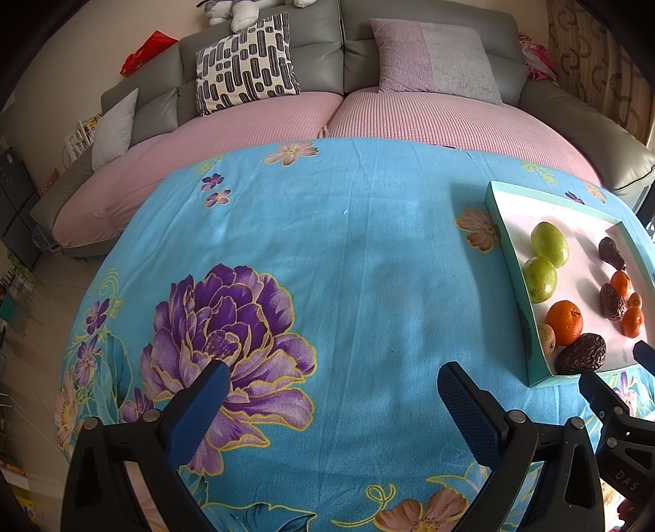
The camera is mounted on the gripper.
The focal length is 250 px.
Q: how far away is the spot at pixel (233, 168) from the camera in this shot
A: about 35.8 centimeters
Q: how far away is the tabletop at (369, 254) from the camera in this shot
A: about 23.0 centimeters
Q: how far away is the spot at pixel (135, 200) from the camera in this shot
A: about 53.8 centimeters
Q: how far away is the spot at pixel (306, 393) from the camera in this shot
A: about 16.6 centimeters
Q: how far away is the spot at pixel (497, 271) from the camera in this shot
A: about 20.2 centimeters
